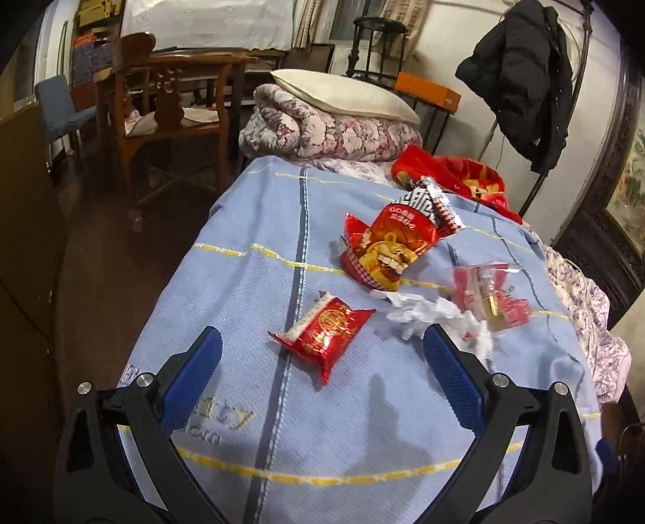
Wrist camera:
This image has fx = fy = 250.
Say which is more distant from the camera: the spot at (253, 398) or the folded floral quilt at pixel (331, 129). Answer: The folded floral quilt at pixel (331, 129)
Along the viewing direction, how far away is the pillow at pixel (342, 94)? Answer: Approximately 31.6 inches
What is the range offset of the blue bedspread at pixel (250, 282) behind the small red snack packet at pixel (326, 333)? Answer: Approximately 1.7 inches
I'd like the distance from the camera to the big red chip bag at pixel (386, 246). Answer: Approximately 7.6 inches
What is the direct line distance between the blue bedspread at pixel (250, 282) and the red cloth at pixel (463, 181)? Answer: Approximately 37.0 inches
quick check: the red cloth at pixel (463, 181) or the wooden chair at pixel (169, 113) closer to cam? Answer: The wooden chair
